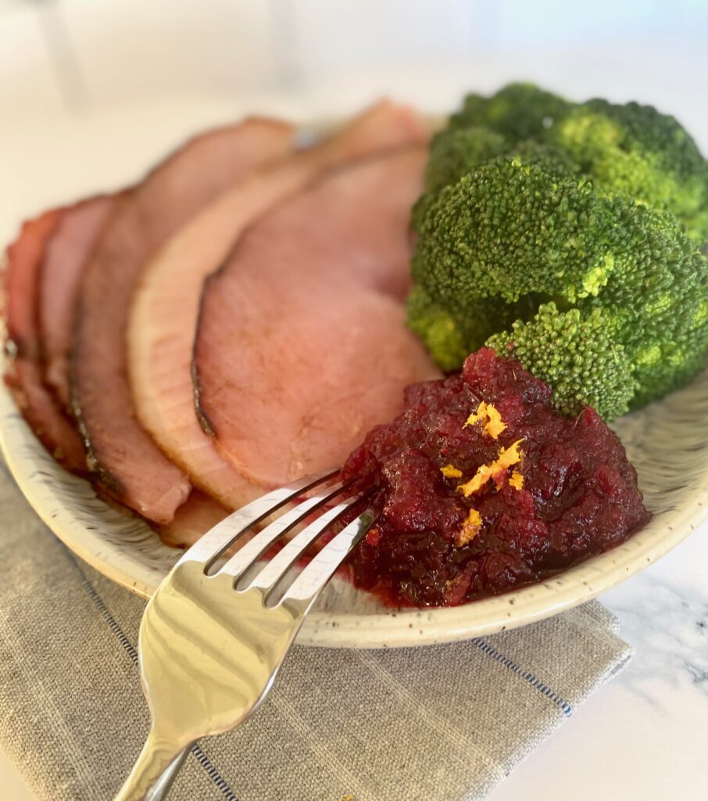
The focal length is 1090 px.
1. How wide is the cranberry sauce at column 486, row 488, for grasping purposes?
Approximately 59 millimetres
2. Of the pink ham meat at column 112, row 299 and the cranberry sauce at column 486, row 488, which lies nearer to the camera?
The cranberry sauce
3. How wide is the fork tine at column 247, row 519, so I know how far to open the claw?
Approximately 4 millimetres
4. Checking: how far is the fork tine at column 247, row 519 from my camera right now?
Approximately 225 millimetres
